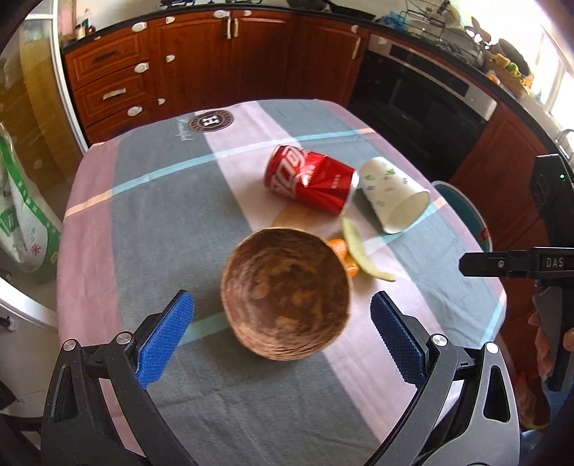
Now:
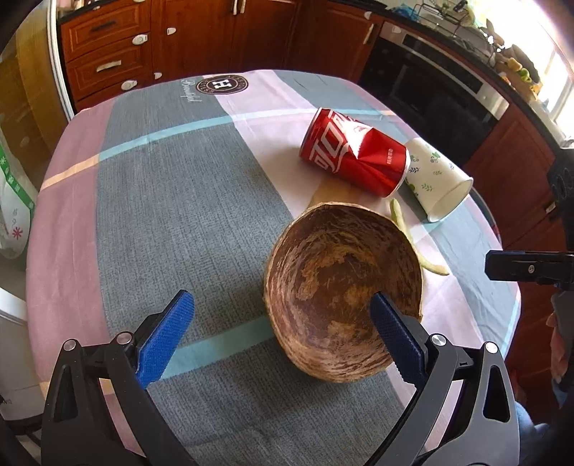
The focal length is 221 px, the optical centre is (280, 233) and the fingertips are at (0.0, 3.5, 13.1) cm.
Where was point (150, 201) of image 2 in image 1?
[152, 228]
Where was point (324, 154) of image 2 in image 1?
[281, 185]
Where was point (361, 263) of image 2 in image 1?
[305, 271]
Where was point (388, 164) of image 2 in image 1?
[334, 189]
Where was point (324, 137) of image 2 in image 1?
[279, 171]
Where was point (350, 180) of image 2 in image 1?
[308, 204]
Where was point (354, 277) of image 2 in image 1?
[299, 282]
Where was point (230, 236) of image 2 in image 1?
[208, 253]
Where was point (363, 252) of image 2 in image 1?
[305, 263]
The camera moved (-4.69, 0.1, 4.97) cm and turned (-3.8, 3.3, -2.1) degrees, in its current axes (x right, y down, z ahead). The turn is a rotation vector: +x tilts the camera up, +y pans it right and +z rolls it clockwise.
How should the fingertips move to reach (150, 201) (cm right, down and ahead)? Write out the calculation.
Same point in image 1: (152, 228)
Lens distortion: too large to triangulate
Estimated depth: about 15.4 cm
Right of the camera: about -10.4 cm
Down from the camera: about -2.5 cm
Offset = (right, down, depth) - fingertips = (-10.4, -2.5, 15.4) - (0.0, 3.5, 13.1) = (-10.4, -6.0, 2.3) cm
Is that point where the fingertips would close? no
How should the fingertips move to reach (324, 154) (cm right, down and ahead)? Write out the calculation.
Same point in image 1: (281, 185)
Lens distortion: small
With the camera's turn undone = (281, 185) rotated by (3.8, -3.3, 2.1) degrees = (270, 169)
Disparity in x = 270 - 324 = -54 px
Pixels from centre = 270 - 280 = -10 px
Depth = (focal length * move right - pixels from centre * move ahead) / disparity = (221 * (-4.69) - (-10) * 4.97) / (-54) = (-1036.49 - (-49.7)) / (-54) = -986.79 / (-54) = 18.3 cm
Right of the camera: about 3.8 cm
Down from the camera: about -6.9 cm
Offset = (right, down, depth) - fingertips = (3.8, -6.9, 18.3) - (0.0, 3.5, 13.1) = (3.8, -10.4, 5.2) cm
Is that point where the fingertips would close? no
